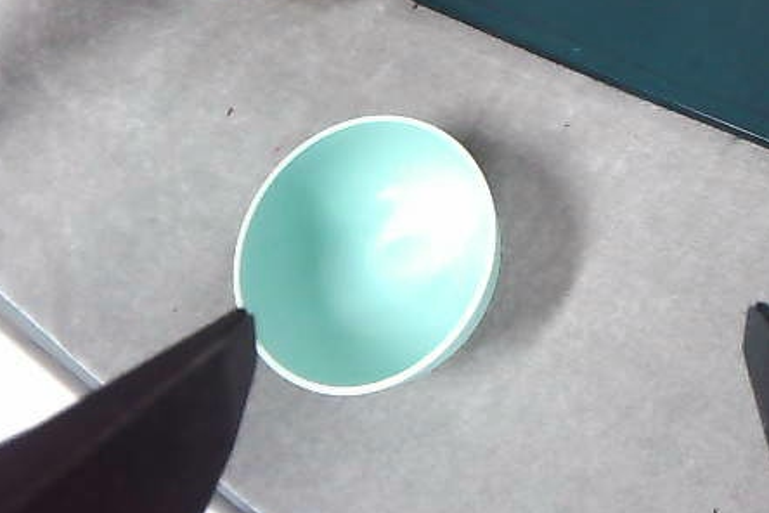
Laterally, the bowl @ [371, 255] lies away from the gripper tips by 2.6 inches to the left.
Seen from the camera, the bowl @ [371, 255] lies at a depth of 15.3 inches.
